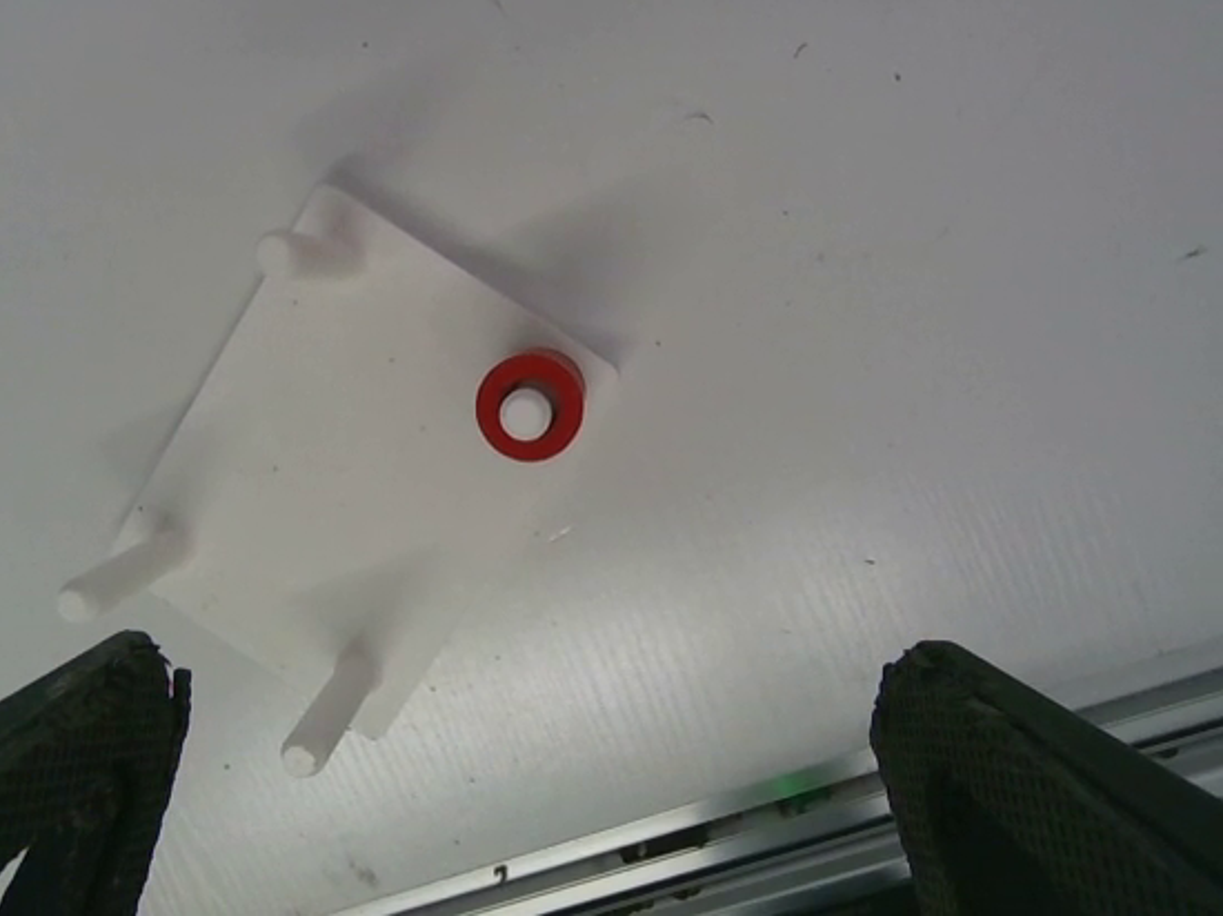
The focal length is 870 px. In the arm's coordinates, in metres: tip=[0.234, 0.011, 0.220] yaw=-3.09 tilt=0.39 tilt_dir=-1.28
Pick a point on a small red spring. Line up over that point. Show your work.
Small red spring: at (532, 407)
Spot straight below the gripper: (577, 435)
Error right in the picture: about -0.010 m
Error up in the picture: about 0.016 m
Picture right, in the arm's axes = (cos(yaw), sin(yaw)) = (cos(-3.09), sin(-3.09)) = (-0.999, -0.052)
Picture up, in the arm's axes = (-sin(yaw), cos(yaw)) = (0.052, -0.999)
Move = error right * picture right + error up * picture up = -0.010 * (-0.999, -0.052) + 0.016 * (0.052, -0.999) = (0.011, -0.015) m
New position = tip + move = (0.234, 0.011) + (0.011, -0.015) = (0.245, -0.004) m
Length of the move = sqrt(0.011^2 + (-0.015)^2) = 0.019 m
Lined up before moving (within 0.02 m)? 0.019 < 0.02, so yes
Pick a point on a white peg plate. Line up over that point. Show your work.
White peg plate: at (359, 474)
Spot straight below the gripper: (577, 435)
Error right in the picture: about -0.075 m
Error up in the picture: about -0.013 m
Picture right, in the arm's axes = (cos(yaw), sin(yaw)) = (cos(-3.09), sin(-3.09)) = (-0.999, -0.052)
Picture up, in the arm's axes = (-sin(yaw), cos(yaw)) = (0.052, -0.999)
Move = error right * picture right + error up * picture up = -0.075 * (-0.999, -0.052) + (-0.013) * (0.052, -0.999) = (0.074, 0.017) m
New position = tip + move = (0.234, 0.011) + (0.074, 0.017) = (0.308, 0.028) m
Length of the move = sqrt(0.074^2 + 0.017^2) = 0.076 m
Lined up before moving (within 0.02 m)? 0.076 >= 0.02, so no
